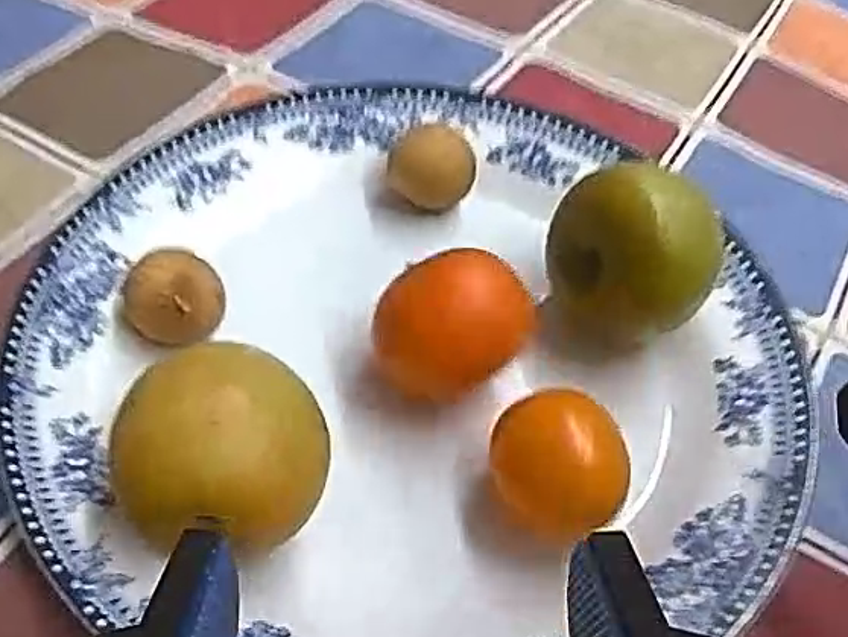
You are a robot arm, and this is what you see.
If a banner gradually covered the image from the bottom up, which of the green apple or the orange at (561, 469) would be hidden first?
The orange
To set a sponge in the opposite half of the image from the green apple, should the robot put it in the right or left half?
Left
